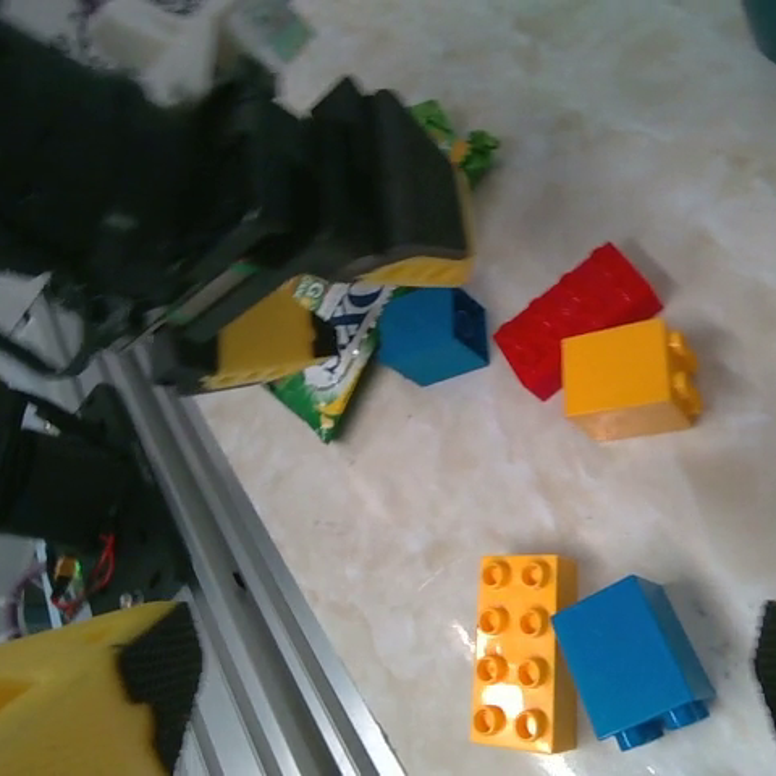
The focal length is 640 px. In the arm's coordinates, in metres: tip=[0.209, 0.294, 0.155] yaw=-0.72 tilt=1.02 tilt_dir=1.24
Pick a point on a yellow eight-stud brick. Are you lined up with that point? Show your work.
Yellow eight-stud brick: at (524, 652)
Going straight down, the gripper lands at: (689, 668)
Offset right in the image ~ -0.057 m
Offset up in the image ~ 0.007 m
Image right, in the arm's axes = (cos(yaw), sin(yaw)) = (cos(-0.72), sin(-0.72)) = (0.752, -0.659)
Image up, in the arm's axes = (-sin(yaw), cos(yaw)) = (0.659, 0.752)
Move = offset right * image right + offset up * image up = -0.057 * (0.752, -0.659) + 0.007 * (0.659, 0.752) = (-0.038, 0.043) m
Goal = tip + move = (0.209, 0.294) + (-0.038, 0.043) = (0.171, 0.337) m
Distance to move = sqrt((-0.038)**2 + 0.043**2) = 0.057 m
Lined up (within 0.02 m)? 0.057 >= 0.02, so no
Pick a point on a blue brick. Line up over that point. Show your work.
Blue brick: at (631, 655)
Going straight down, the gripper lands at: (689, 668)
Offset right in the image ~ -0.015 m
Offset up in the image ~ 0.004 m
Image right, in the arm's axes = (cos(yaw), sin(yaw)) = (cos(-0.72), sin(-0.72)) = (0.752, -0.659)
Image up, in the arm's axes = (-sin(yaw), cos(yaw)) = (0.659, 0.752)
Move = offset right * image right + offset up * image up = -0.015 * (0.752, -0.659) + 0.004 * (0.659, 0.752) = (-0.009, 0.013) m
Goal = tip + move = (0.209, 0.294) + (-0.009, 0.013) = (0.200, 0.307) m
Distance to move = sqrt((-0.009)**2 + 0.013**2) = 0.016 m
Lined up before the move (within 0.02 m)? 0.016 < 0.02, so yes
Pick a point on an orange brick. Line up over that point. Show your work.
Orange brick: at (626, 377)
Going straight down, the gripper lands at: (689, 668)
Offset right in the image ~ -0.007 m
Offset up in the image ~ 0.094 m
Image right, in the arm's axes = (cos(yaw), sin(yaw)) = (cos(-0.72), sin(-0.72)) = (0.752, -0.659)
Image up, in the arm's axes = (-sin(yaw), cos(yaw)) = (0.659, 0.752)
Move = offset right * image right + offset up * image up = -0.007 * (0.752, -0.659) + 0.094 * (0.659, 0.752) = (0.057, 0.075) m
Goal = tip + move = (0.209, 0.294) + (0.057, 0.075) = (0.266, 0.369) m
Distance to move = sqrt(0.057**2 + 0.075**2) = 0.094 m
Lined up before the move (within 0.02 m)? 0.094 >= 0.02, so no
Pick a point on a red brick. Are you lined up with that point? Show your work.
Red brick: at (577, 316)
Going straight down, the gripper lands at: (689, 668)
Offset right in the image ~ -0.026 m
Offset up in the image ~ 0.131 m
Image right, in the arm's axes = (cos(yaw), sin(yaw)) = (cos(-0.72), sin(-0.72)) = (0.752, -0.659)
Image up, in the arm's axes = (-sin(yaw), cos(yaw)) = (0.659, 0.752)
Move = offset right * image right + offset up * image up = -0.026 * (0.752, -0.659) + 0.131 * (0.659, 0.752) = (0.067, 0.116) m
Goal = tip + move = (0.209, 0.294) + (0.067, 0.116) = (0.276, 0.410) m
Distance to move = sqrt(0.067**2 + 0.116**2) = 0.134 m
Lined up (within 0.02 m)? 0.134 >= 0.02, so no
